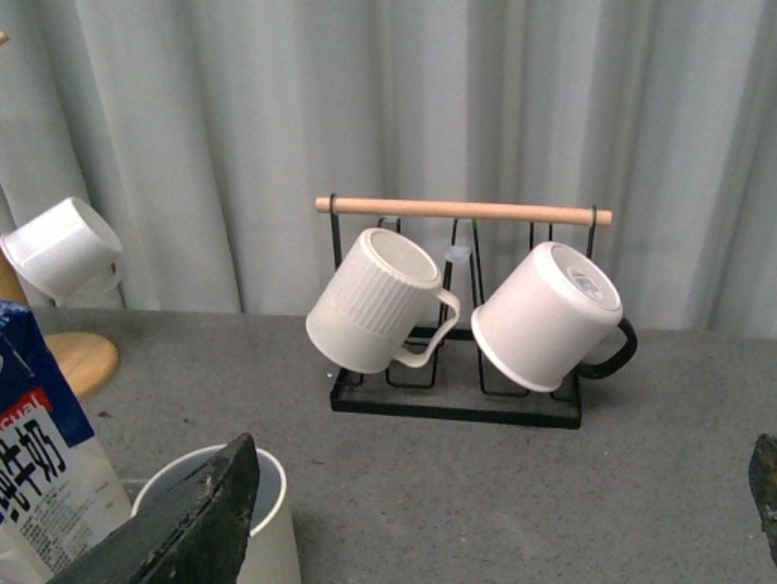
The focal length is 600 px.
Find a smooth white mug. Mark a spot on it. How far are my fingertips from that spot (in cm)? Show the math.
Where the fingertips would meet: at (490, 449), depth ≈ 10.0 cm
Smooth white mug: at (387, 281), depth ≈ 44.9 cm
Ahead = object depth - fingertip depth = 44.9 - 10.0 = 34.9 cm
Right of the fingertips ≈ -5.0 cm
Down from the fingertips ≈ -4.8 cm
Total distance = √(ahead² + right² + down²) = √(34.9² + (-5.0)² + (-4.8)²) = 35.6 cm
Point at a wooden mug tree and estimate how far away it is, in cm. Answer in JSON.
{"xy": [87, 359], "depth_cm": 59.9}
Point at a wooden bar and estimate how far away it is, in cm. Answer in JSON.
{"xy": [347, 206], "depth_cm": 51.6}
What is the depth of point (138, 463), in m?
0.487
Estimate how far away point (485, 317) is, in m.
0.478
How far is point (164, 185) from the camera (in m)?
0.610
